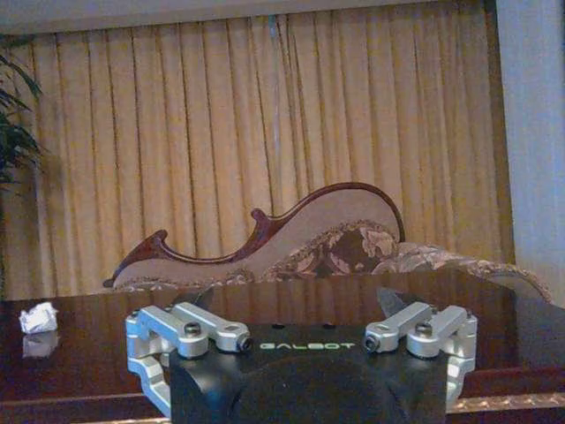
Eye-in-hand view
Tell me which of the surface at (417, 100) and the surface at (286, 293) sits nearer to the lens.
Answer:
the surface at (286, 293)
I need the actual distance from the surface at (297, 47) to the surface at (546, 270), not the on-screen one. Use meters.
Answer:
2.08 meters
How much extra distance from the camera does the surface at (20, 295) have compared with the surface at (537, 283) (meters)?
Answer:
1.40 meters
Tell me the distance from the viewpoint to the surface at (546, 270). Use meters.
Answer:
1.82 meters
Between the surface at (537, 283) and the surface at (482, 48), how far is it (meters)?
Answer:
2.09 meters
Tell me the distance between the camera and the surface at (482, 48). Use meters.
Answer:
2.45 meters
Tell me how far it is between the surface at (417, 100) and the surface at (20, 295). Use meters.
Answer:
3.18 meters
